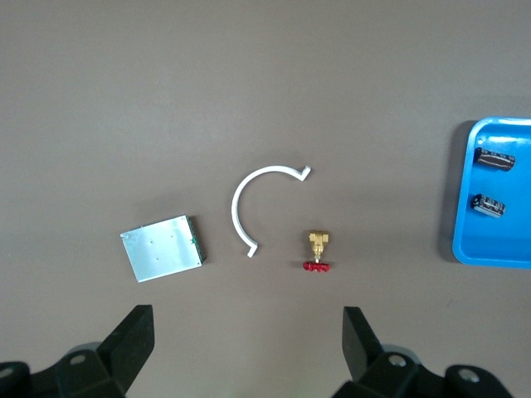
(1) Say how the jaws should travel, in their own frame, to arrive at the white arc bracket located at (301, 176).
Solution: Right 0.069 metres, up 0.073 metres, forward 0.421 metres
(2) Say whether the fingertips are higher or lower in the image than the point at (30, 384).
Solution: Higher
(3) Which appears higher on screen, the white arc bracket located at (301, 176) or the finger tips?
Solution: The white arc bracket located at (301, 176)
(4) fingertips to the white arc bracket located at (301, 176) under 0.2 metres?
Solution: No
